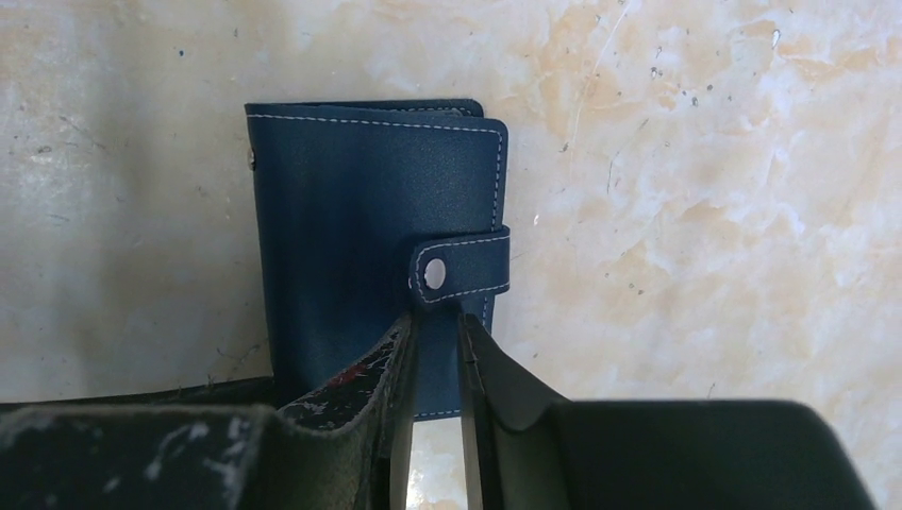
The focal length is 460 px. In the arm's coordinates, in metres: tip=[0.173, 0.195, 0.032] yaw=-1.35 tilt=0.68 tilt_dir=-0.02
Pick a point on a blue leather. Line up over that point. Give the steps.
Blue leather: pixel (380, 172)
Spot straight below the gripper: (437, 318)
Offset right in the image ≈ -0.018 m
Offset up in the image ≈ 0.047 m
Image right, in the arm's axes = (cos(yaw), sin(yaw)) = (cos(-1.35), sin(-1.35)) = (0.219, -0.976)
Image up, in the arm's axes = (-sin(yaw), cos(yaw)) = (0.976, 0.219)
Move = offset right × image right + offset up × image up = -0.018 × (0.219, -0.976) + 0.047 × (0.976, 0.219) = (0.042, 0.028) m
New position = tip + move = (0.173, 0.195) + (0.042, 0.028) = (0.215, 0.223) m
Distance to move = √(0.042² + 0.028²) = 0.050 m
Lined up to begin with (within 0.02 m)? 0.050 ≥ 0.02, so no
